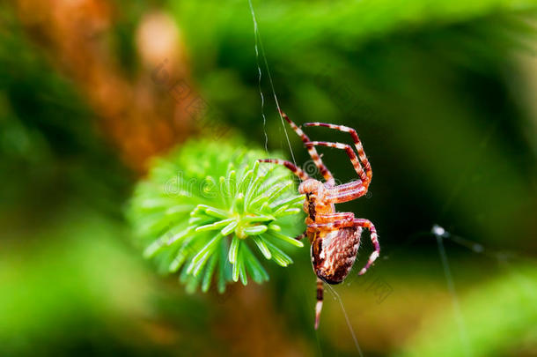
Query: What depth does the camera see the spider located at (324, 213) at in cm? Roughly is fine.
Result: 8 cm
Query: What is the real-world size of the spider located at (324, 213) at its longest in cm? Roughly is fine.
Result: 3 cm
